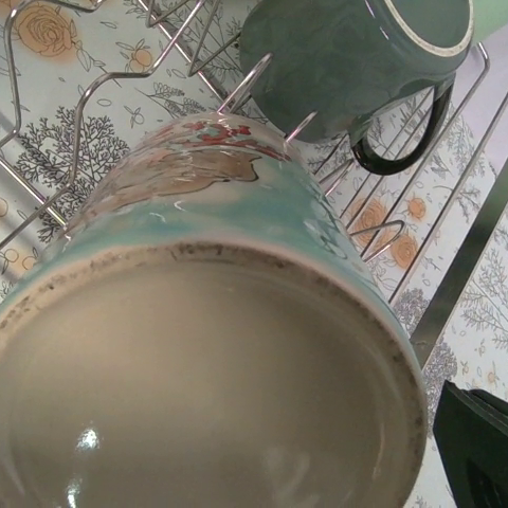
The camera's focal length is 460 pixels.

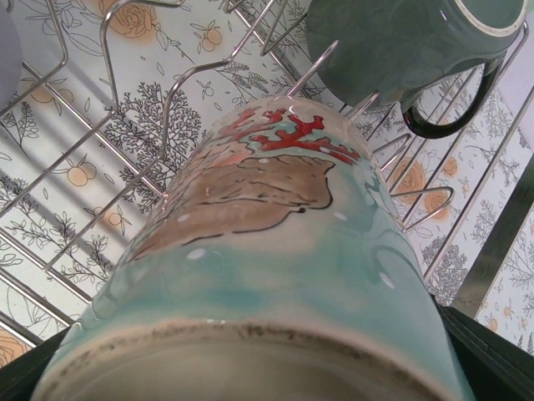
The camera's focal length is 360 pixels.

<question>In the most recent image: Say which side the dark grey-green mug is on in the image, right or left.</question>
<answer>right</answer>
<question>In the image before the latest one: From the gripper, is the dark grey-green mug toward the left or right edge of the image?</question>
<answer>right</answer>
